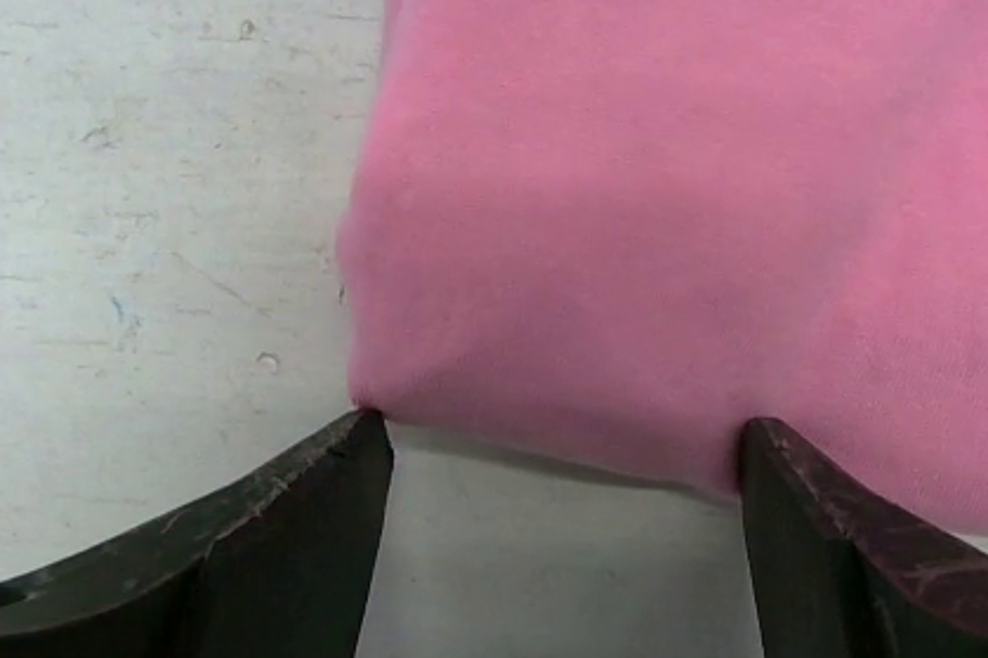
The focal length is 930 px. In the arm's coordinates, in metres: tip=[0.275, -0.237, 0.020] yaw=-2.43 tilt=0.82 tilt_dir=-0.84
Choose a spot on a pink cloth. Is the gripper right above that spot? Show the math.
Pink cloth: at (901, 107)
Where the gripper would land: (560, 436)
Error right in the picture ≈ 0.053 m
Error up in the picture ≈ 0.052 m
Picture right, in the arm's axes = (cos(yaw), sin(yaw)) = (cos(-2.43), sin(-2.43)) = (-0.757, -0.653)
Picture up, in the arm's axes = (-sin(yaw), cos(yaw)) = (0.653, -0.757)
Move = error right · picture right + error up · picture up = 0.053 · (-0.757, -0.653) + 0.052 · (0.653, -0.757) = (-0.006, -0.074) m
Goal = tip + move = (0.275, -0.237) + (-0.006, -0.074) = (0.269, -0.311) m
Distance to move = √((-0.006)² + (-0.074)²) = 0.074 m
Lined up (within 0.02 m)? 0.074 ≥ 0.02, so no
